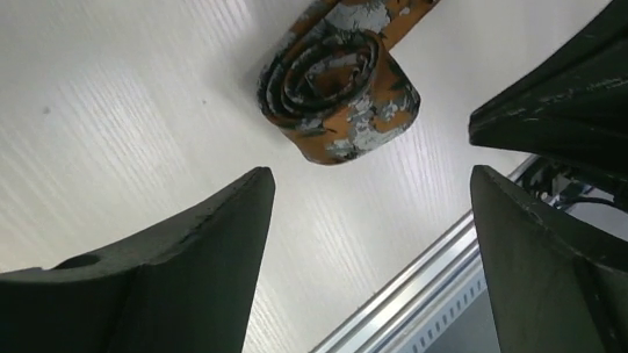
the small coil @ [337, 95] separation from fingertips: 9.4 centimeters
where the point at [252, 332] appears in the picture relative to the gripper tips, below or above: below
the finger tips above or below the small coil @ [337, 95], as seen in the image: below
